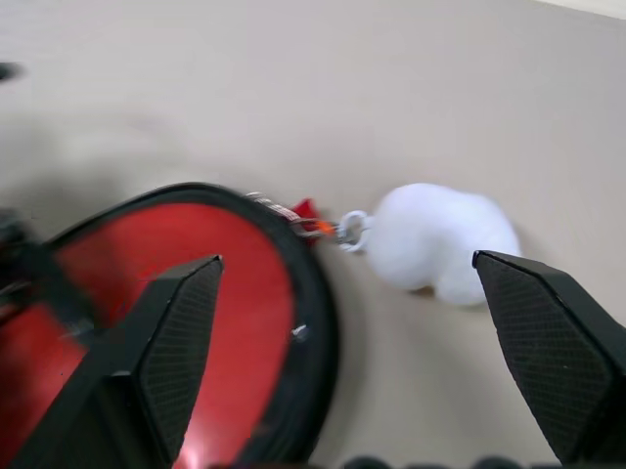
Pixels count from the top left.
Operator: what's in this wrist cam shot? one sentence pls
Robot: A white fluffy charm on a ring lies on a pale surface beside a red round object with a black rim, with two dark gripper fingers in the foreground.
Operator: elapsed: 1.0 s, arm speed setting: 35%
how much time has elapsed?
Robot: 1.0 s
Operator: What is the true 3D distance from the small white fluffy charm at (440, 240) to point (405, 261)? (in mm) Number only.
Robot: 19
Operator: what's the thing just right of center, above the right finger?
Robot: white fluffy charm
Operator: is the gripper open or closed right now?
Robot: open
